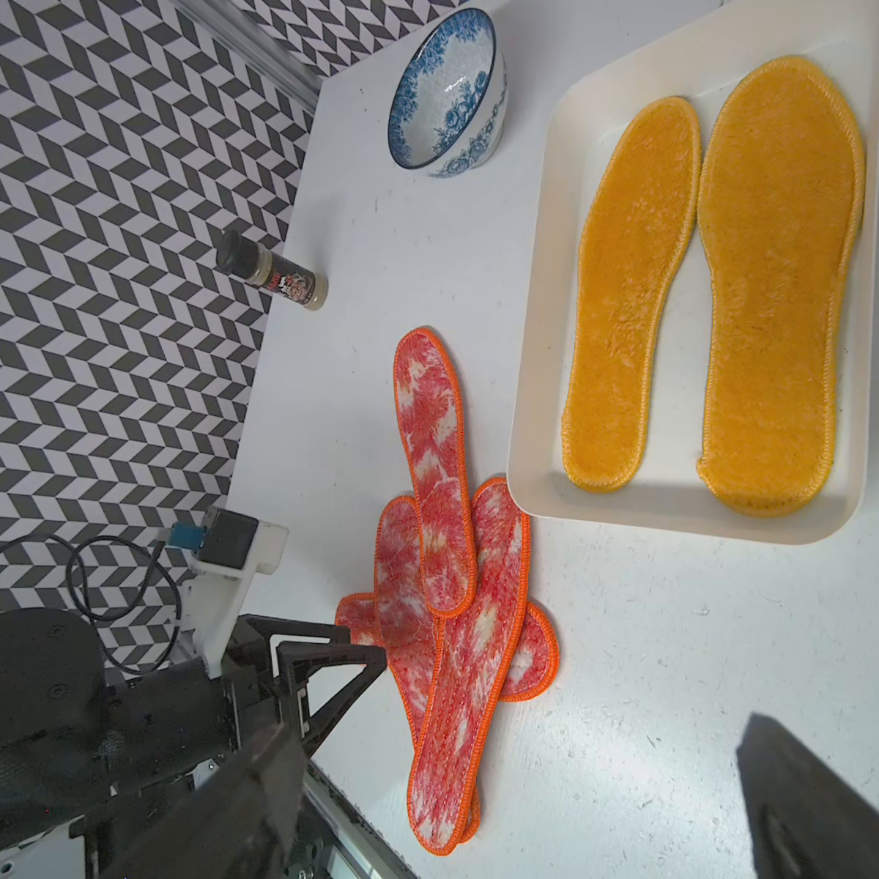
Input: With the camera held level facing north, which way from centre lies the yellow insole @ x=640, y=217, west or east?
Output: East.
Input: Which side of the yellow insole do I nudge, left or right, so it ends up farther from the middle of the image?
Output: Left.
